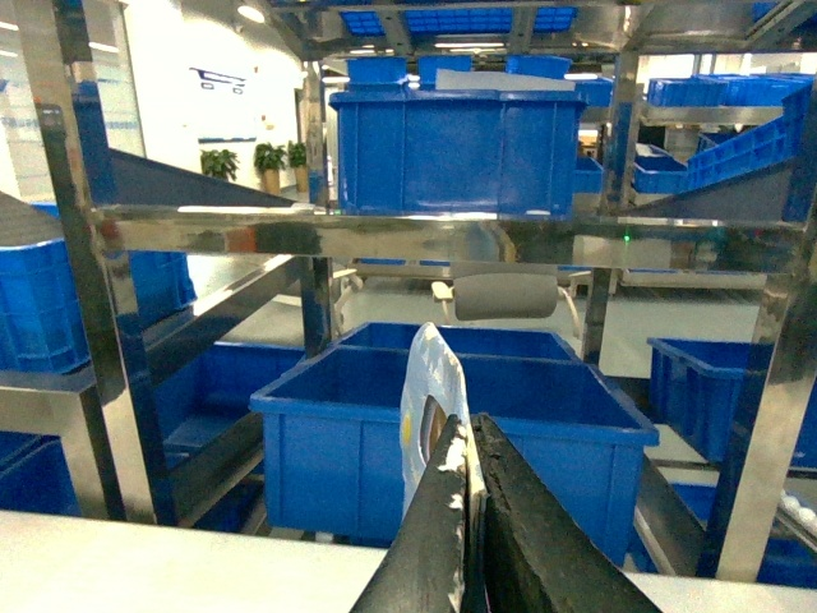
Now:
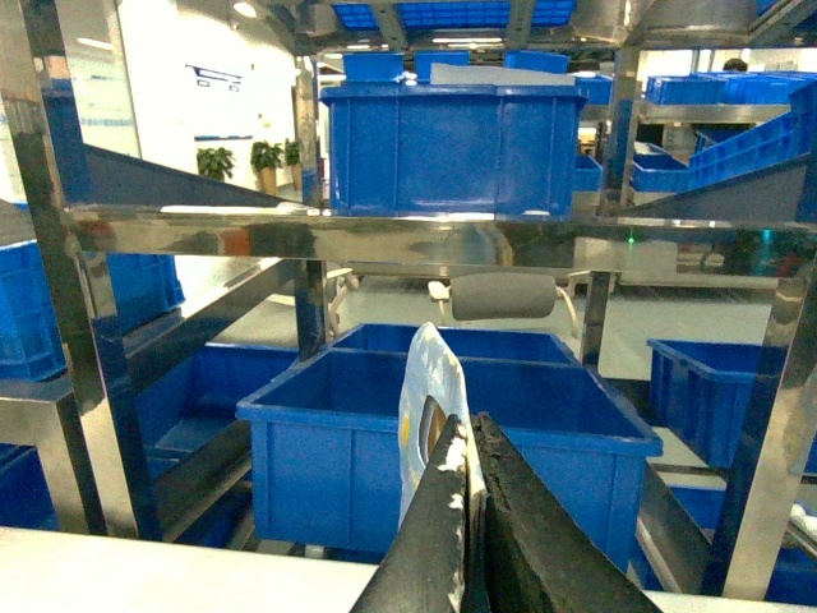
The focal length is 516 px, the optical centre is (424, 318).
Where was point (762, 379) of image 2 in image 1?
[751, 374]
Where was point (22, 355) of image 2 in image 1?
[45, 349]
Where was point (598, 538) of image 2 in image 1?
[597, 525]
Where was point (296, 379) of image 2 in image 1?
[305, 374]
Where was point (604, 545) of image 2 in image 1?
[603, 533]
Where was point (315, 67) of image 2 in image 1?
[321, 70]
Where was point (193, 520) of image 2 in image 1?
[207, 509]
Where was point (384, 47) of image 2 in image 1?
[389, 52]
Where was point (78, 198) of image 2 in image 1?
[103, 198]
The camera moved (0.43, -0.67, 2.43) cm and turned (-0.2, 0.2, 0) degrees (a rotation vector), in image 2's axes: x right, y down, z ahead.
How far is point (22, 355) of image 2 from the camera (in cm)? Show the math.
Same point in image 1: (45, 349)
Lens distortion: small
Without the rotation = (45, 349) rotated by (0.2, -0.2, 0) degrees = (42, 347)
Parallax in x = 42 − 22 = 20 px
Pixels from centre = 42 − 424 = -382 px
Depth = (focal length × move right − pixels from centre × move ahead) / parallax = (516 × 0.43 − (-382) × 2.43) / 20 = (221.88 − (-928.26)) / 20 = 1150.14 / 20 = 57.5 cm
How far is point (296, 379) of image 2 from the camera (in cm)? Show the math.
Same point in image 1: (305, 374)
Lens distortion: small
Without the rotation = (305, 374) rotated by (0.2, -0.2, 0) degrees = (303, 372)
Parallax in x = 303 − 296 = 7 px, too small to triangulate
Depth by eye ≈ 75.4 cm
